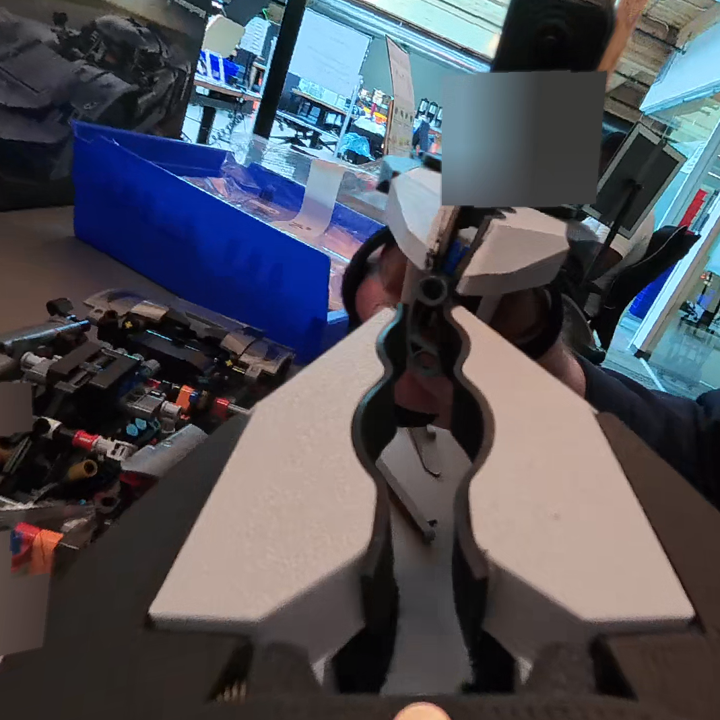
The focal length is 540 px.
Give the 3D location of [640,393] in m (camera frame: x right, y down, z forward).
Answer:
(0.212, 0.025, 0.380)

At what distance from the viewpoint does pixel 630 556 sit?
0.066 metres

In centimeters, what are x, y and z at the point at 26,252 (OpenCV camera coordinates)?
(-26.8, -8.8, 48.9)

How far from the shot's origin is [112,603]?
0.226ft

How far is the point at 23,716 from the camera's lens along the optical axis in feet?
0.194

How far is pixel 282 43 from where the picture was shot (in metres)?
1.504

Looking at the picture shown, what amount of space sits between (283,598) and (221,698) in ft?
0.037

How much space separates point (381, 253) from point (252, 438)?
13.5 centimetres

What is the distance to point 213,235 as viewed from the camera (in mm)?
469

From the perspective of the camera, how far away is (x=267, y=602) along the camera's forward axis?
6.6cm

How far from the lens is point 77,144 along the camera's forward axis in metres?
0.512

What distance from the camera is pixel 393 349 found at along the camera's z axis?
0.118 metres

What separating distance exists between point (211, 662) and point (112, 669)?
1.1 cm

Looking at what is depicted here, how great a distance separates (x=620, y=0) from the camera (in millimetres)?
3346

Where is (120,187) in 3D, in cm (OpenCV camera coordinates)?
(-20.1, -14.9, 50.3)
